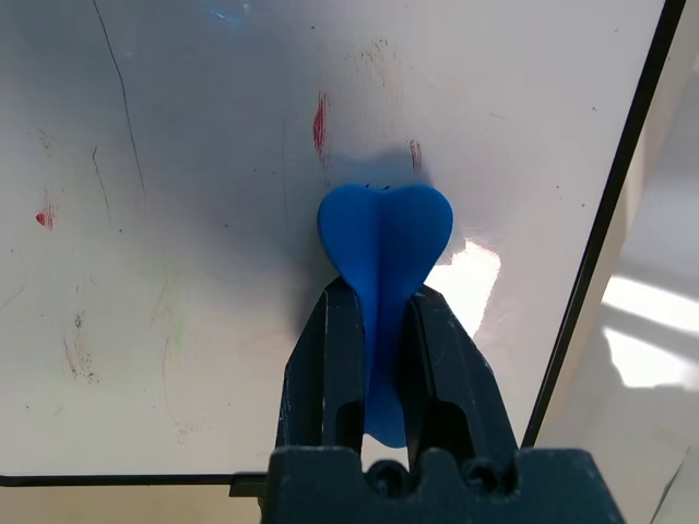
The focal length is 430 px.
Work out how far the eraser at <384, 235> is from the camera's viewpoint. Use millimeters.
About 109 millimeters
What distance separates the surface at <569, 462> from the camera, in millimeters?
About 63 millimeters
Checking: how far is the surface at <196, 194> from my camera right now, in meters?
About 0.121 meters
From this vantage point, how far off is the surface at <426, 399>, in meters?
About 0.080 meters
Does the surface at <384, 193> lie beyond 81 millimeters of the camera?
Yes
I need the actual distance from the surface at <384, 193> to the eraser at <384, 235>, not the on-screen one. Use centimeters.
About 1.1 centimeters
